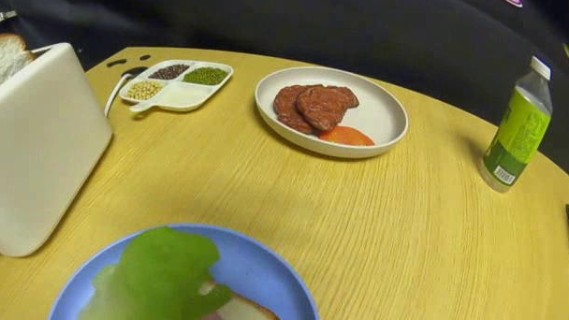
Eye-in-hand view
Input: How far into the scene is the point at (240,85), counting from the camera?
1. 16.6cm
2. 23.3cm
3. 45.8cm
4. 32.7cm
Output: 3. 45.8cm
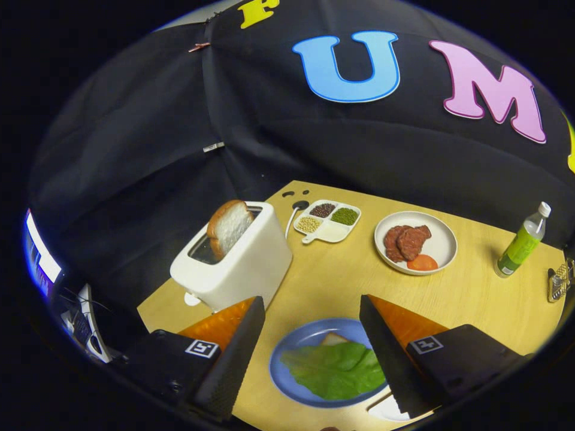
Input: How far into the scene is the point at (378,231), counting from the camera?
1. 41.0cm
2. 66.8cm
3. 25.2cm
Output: 1. 41.0cm
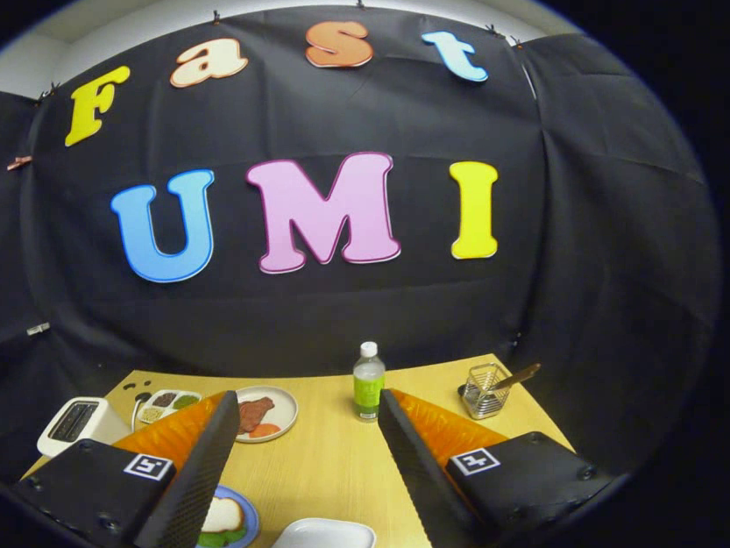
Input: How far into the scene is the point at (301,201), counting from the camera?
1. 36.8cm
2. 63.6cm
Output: 2. 63.6cm
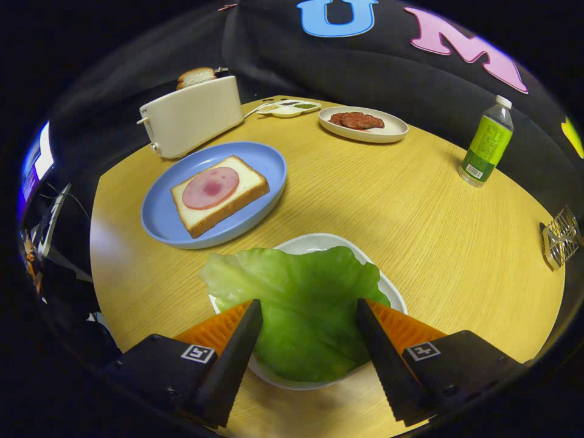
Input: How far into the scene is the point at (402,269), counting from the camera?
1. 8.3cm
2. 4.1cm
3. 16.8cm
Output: 3. 16.8cm
